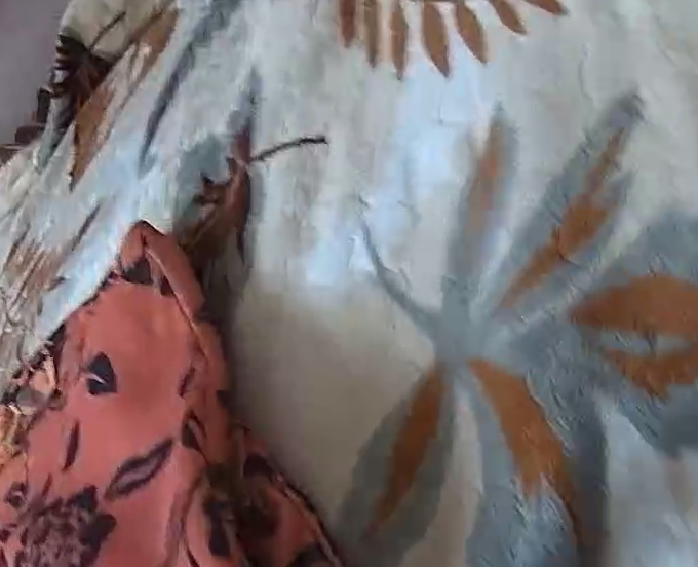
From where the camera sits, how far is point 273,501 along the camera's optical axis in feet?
0.57

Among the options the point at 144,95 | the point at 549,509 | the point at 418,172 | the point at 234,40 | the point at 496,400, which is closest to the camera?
the point at 549,509

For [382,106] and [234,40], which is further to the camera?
[234,40]

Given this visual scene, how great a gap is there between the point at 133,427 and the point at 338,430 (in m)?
0.08

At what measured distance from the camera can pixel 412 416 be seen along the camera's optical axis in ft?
0.56

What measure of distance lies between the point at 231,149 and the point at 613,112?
184mm

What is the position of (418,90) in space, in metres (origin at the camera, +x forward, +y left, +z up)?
(0.239, -0.028, 0.076)

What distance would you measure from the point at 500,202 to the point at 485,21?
0.10 metres

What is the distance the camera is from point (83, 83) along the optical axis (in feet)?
1.61

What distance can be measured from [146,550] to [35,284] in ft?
0.96

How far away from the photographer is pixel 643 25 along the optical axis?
184mm

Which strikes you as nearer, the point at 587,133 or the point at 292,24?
the point at 587,133

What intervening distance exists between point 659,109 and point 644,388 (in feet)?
0.28

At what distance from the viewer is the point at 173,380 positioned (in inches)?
8.36

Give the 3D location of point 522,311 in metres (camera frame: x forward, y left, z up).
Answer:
(0.163, -0.046, -0.006)

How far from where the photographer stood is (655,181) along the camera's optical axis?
15.7 centimetres

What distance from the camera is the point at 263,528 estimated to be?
16.9cm

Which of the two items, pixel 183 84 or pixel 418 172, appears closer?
pixel 418 172

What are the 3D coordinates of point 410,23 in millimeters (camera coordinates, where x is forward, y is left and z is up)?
(263, -29, 117)

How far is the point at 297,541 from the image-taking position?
0.16 m

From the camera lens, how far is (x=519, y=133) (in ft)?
0.64

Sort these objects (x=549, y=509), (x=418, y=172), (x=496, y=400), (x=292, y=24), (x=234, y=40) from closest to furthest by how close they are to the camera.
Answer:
(x=549, y=509)
(x=496, y=400)
(x=418, y=172)
(x=292, y=24)
(x=234, y=40)

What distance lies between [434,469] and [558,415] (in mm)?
37
